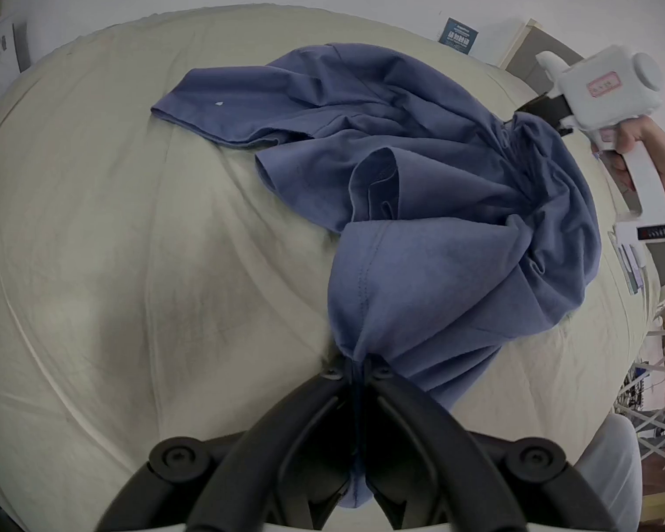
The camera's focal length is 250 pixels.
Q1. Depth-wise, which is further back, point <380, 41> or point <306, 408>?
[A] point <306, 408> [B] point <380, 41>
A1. B

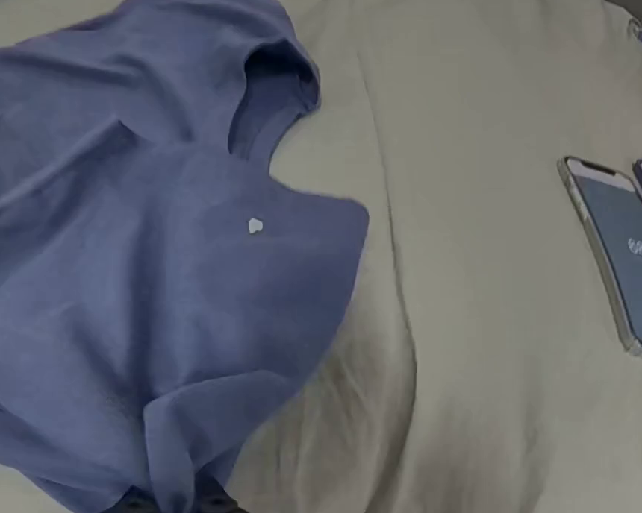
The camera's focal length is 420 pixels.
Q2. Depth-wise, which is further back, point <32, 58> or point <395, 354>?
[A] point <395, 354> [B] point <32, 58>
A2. B

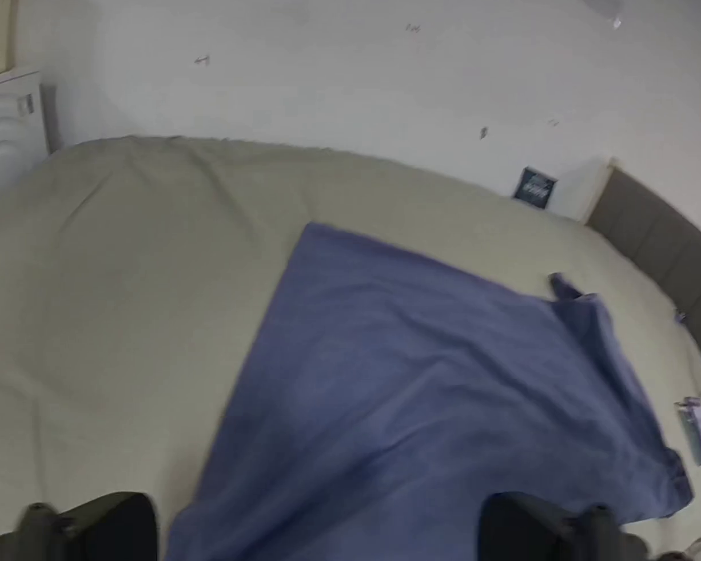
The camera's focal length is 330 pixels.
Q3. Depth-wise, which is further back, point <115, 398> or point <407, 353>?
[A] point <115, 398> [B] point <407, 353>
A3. B

